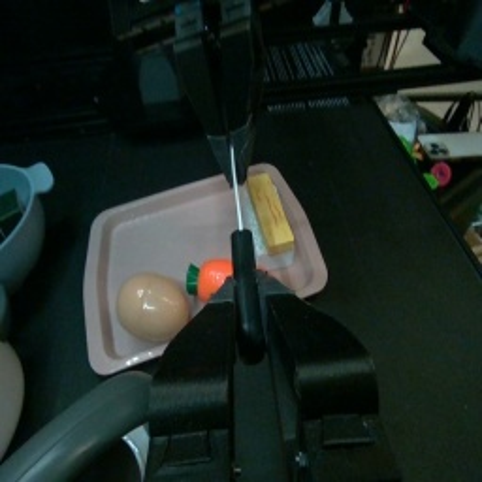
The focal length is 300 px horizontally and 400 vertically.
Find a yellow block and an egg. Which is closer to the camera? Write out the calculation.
Yellow block: at (277, 232), depth: about 31.9 cm
Egg: at (151, 307), depth: about 26.8 cm
Compare the depths: 26.8 < 31.9
Closer: egg
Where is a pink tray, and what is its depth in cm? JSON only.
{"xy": [162, 234], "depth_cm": 37.0}
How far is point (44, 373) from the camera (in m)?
0.28
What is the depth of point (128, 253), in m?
0.36
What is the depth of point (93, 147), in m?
0.47
